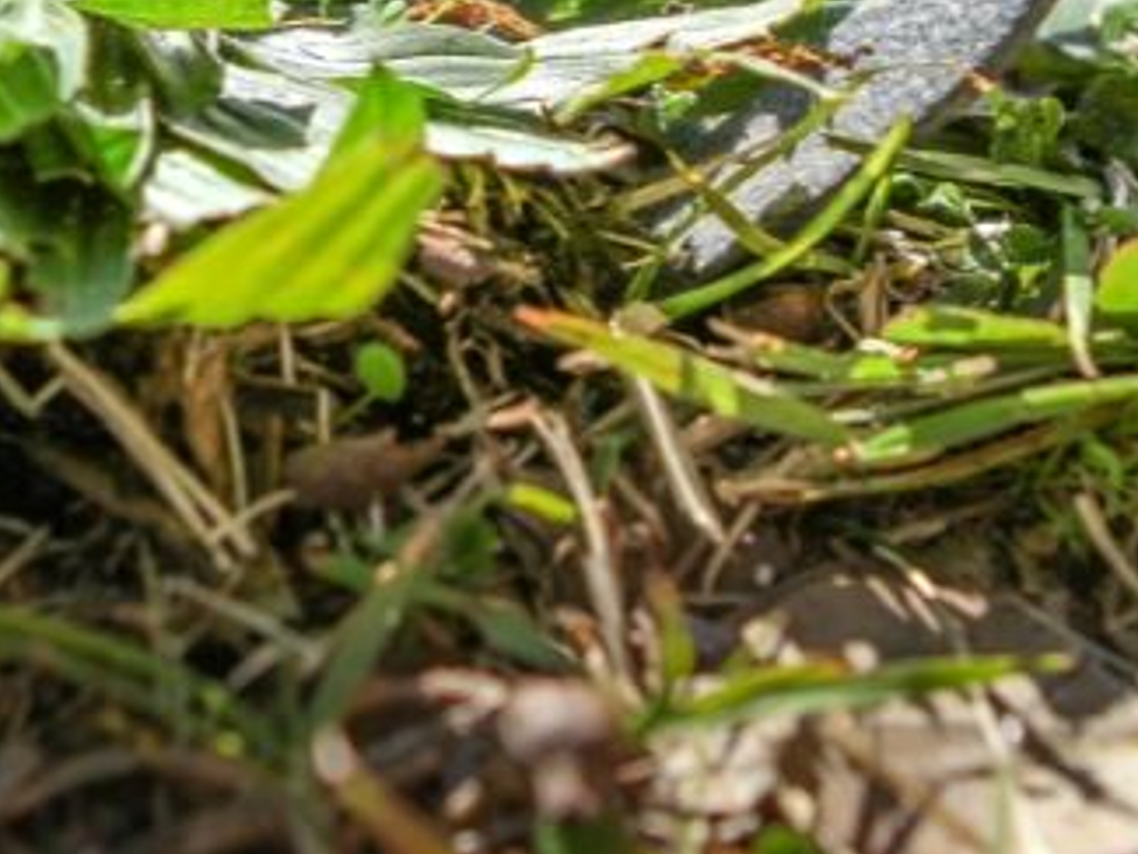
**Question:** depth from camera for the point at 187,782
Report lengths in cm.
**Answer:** Around 33.3 centimeters.

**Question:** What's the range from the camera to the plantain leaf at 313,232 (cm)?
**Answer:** Around 33.3 centimeters.

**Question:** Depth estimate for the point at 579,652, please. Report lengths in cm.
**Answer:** Around 34.3 centimeters.

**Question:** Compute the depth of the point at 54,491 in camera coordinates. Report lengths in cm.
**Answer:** Around 35.2 centimeters.

